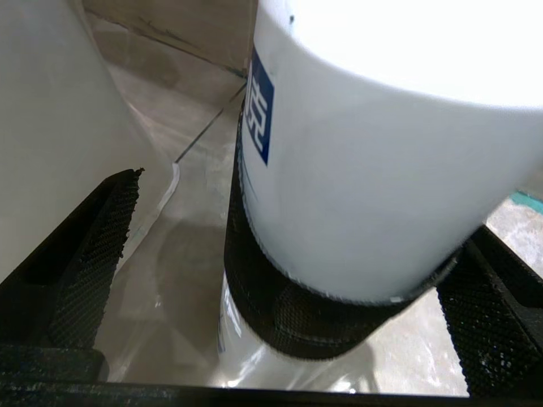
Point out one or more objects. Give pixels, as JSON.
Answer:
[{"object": "white cylindrical container", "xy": [385, 181]}]

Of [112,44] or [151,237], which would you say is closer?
[151,237]

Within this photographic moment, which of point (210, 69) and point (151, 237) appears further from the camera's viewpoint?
point (210, 69)

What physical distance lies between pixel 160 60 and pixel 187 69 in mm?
37

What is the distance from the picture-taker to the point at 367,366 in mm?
235

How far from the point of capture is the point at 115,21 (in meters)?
0.468

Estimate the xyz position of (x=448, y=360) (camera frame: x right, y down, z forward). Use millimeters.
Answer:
(115, 104, 247)

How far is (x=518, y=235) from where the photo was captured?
31.2cm

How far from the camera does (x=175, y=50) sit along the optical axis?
45.1 cm

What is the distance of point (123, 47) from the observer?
44.6 centimetres

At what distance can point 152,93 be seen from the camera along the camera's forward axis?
1.334 feet

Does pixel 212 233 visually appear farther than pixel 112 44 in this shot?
No

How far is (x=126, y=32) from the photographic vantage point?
18.23 inches

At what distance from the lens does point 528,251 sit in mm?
305

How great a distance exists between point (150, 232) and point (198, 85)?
19.9cm

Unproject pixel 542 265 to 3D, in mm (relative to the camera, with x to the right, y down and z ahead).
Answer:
(210, 48, 299)

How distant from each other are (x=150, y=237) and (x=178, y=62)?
0.244 m

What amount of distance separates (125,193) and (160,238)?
0.213m
